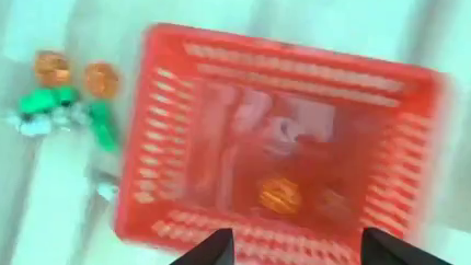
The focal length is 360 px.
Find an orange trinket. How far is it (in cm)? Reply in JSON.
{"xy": [279, 195], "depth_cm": 23.3}
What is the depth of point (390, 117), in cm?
22.5
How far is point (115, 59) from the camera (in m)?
0.239
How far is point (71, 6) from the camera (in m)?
0.239
